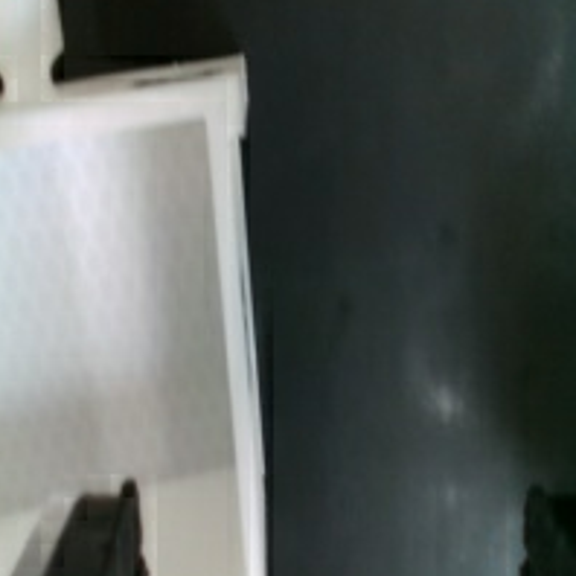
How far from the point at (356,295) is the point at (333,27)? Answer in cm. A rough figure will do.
About 5 centimetres.
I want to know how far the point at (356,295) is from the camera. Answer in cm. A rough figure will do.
About 16 centimetres.
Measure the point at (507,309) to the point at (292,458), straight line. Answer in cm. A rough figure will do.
About 9 centimetres.
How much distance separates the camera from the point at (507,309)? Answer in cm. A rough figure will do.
About 17 centimetres.
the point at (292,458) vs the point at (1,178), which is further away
The point at (292,458).
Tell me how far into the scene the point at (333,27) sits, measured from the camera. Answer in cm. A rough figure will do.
About 15 centimetres.
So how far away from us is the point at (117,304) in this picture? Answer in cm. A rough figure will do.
About 16 centimetres.
